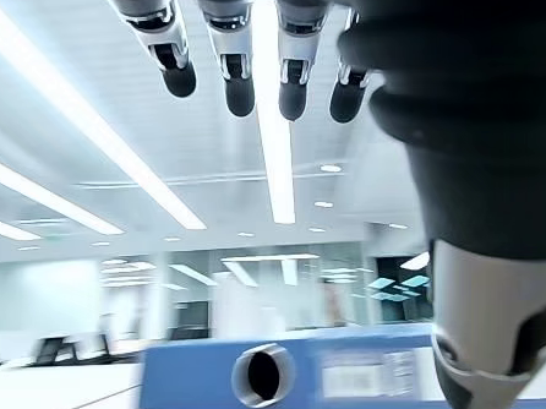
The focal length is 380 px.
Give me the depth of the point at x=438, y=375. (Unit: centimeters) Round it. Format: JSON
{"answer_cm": 13}
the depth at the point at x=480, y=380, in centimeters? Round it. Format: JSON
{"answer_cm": 12}
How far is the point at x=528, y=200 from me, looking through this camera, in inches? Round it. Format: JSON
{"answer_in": 3}
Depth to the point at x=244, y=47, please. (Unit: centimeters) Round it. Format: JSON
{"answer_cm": 16}
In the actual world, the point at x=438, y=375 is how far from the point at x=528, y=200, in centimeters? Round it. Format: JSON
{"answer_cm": 9}
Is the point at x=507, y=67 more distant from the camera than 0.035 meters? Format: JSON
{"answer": true}
